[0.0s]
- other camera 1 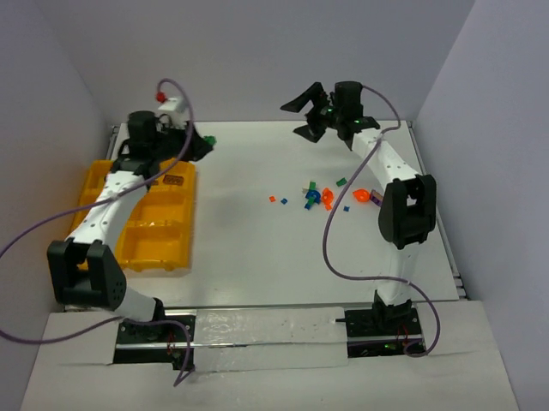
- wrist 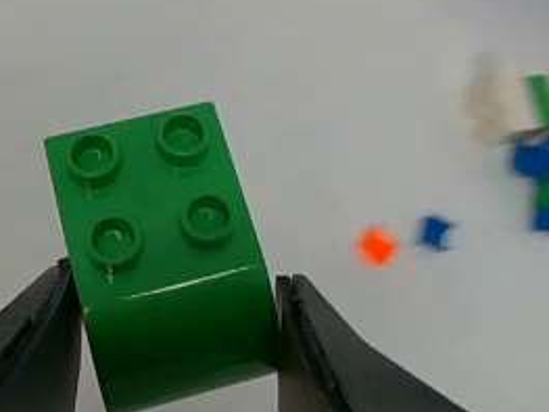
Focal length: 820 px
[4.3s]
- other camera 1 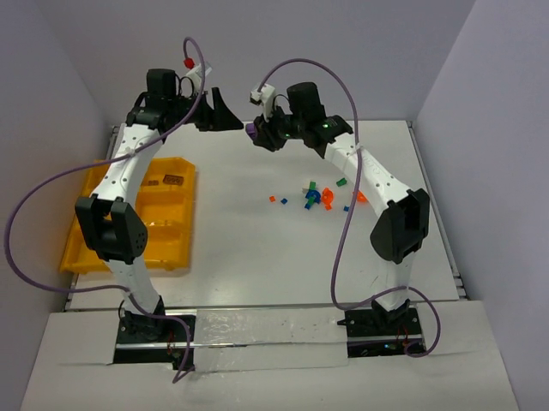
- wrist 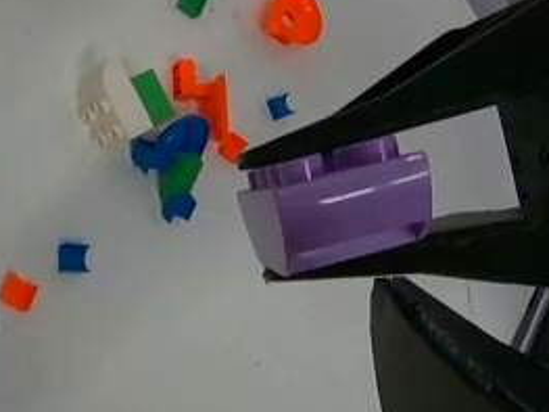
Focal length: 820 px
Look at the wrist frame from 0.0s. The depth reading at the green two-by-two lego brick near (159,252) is 5.3 inches.
